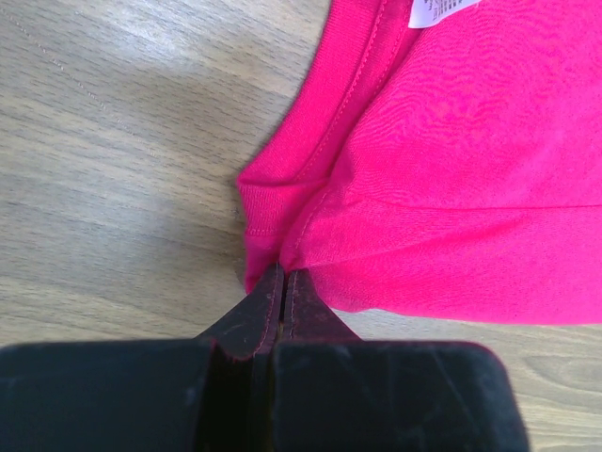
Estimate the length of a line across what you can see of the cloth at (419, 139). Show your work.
Actual span ≈ 12.6 cm
Endpoints: (419, 30), (419, 314)
Apparent span = 314 − 30 = 284 px
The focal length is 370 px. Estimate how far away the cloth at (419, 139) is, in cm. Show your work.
Distance = focal length × actual span ÷ apparent span = 370 × 12.6 ÷ 284 = 16.4 cm
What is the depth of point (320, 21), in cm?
12.8
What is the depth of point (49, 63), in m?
0.115
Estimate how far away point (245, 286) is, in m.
0.158
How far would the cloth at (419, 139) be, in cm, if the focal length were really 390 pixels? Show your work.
Distance = focal length × actual span ÷ apparent span = 390 × 12.6 ÷ 284 = 17.3 cm
